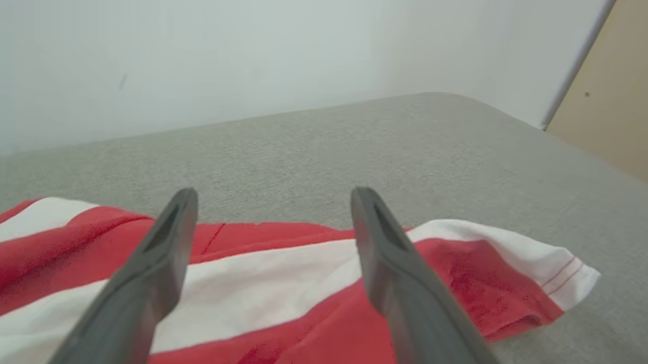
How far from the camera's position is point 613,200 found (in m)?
0.422

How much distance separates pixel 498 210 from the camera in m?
0.341

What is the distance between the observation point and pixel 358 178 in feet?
1.070

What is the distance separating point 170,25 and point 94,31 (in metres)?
0.088

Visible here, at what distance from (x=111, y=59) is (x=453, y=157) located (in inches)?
15.54

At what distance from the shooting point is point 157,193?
251mm

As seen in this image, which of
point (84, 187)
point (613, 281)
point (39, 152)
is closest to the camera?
point (84, 187)

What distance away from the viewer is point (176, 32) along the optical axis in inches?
17.71

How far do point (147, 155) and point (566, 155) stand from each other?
478mm

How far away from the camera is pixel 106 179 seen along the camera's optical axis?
0.829ft

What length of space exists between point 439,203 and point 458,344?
26.9 cm

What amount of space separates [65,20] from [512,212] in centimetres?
47.4

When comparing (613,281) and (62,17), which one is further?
(62,17)

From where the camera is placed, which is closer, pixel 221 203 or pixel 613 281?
pixel 221 203

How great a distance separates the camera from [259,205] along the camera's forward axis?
26.5cm

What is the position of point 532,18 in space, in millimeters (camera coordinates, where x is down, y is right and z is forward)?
(-381, 484, 953)

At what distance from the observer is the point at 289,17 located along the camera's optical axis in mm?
543

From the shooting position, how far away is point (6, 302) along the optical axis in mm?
152

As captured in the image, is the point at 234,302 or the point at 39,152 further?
the point at 39,152

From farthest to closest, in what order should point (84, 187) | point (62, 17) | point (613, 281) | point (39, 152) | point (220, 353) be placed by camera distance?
1. point (62, 17)
2. point (613, 281)
3. point (39, 152)
4. point (84, 187)
5. point (220, 353)

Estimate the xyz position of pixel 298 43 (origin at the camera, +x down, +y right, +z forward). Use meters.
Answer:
(-0.207, -0.038, 0.574)

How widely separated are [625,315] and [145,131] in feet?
1.678

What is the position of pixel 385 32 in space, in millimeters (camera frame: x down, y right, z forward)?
(-256, 104, 675)
